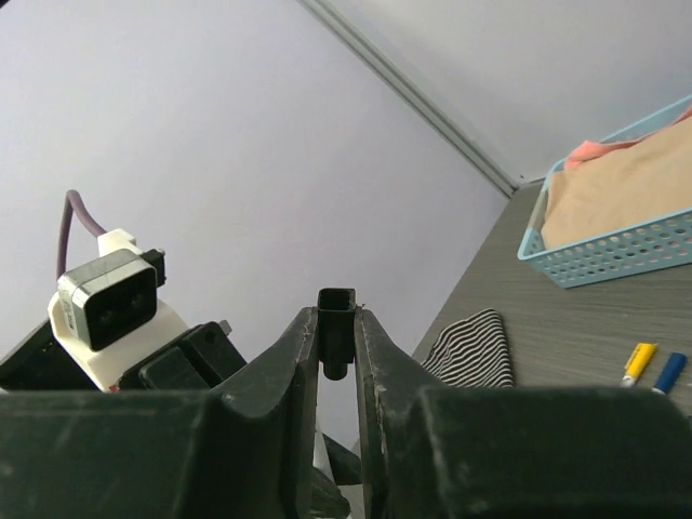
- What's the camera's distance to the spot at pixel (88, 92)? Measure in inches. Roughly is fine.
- around 28 in
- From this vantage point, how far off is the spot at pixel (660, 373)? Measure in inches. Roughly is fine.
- around 16 in
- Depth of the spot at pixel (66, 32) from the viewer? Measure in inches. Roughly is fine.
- around 28 in
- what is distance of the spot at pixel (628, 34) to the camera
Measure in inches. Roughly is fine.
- around 22 in
